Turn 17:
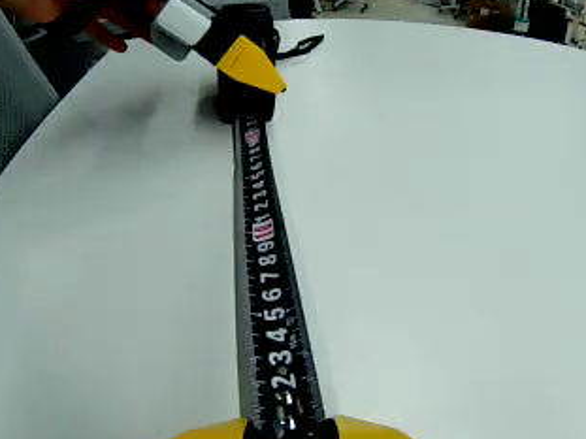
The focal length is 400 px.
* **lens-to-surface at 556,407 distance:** 0.121 m
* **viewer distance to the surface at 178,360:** 0.145 m
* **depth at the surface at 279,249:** 0.177 m
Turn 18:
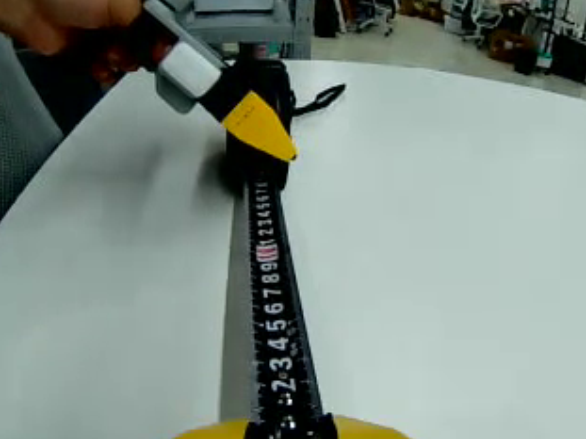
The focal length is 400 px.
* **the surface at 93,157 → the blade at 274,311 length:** 0.272 m
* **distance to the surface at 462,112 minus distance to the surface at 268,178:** 0.211 m
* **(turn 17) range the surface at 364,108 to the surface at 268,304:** 0.218 m
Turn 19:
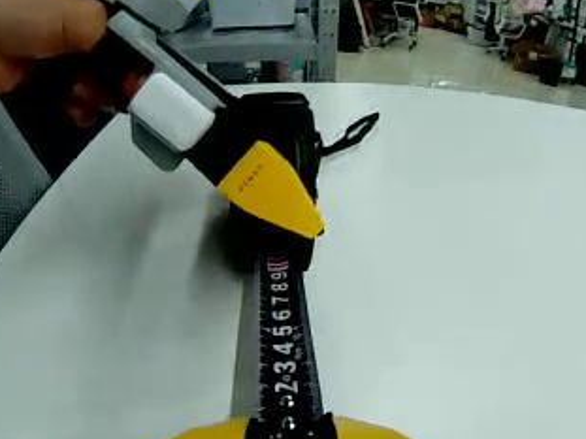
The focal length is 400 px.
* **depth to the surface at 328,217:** 0.268 m
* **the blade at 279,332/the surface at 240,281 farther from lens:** the surface at 240,281
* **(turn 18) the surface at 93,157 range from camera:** 0.333 m
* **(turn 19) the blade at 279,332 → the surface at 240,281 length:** 0.079 m
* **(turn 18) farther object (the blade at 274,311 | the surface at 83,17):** the surface at 83,17
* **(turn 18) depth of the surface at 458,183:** 0.322 m
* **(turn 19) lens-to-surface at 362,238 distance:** 0.251 m
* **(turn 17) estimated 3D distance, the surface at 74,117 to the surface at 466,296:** 0.354 m
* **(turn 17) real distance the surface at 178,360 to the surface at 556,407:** 0.154 m
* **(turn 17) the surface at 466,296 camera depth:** 0.168 m
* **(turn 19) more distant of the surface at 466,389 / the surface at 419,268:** the surface at 419,268
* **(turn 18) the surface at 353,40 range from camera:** 3.881 m
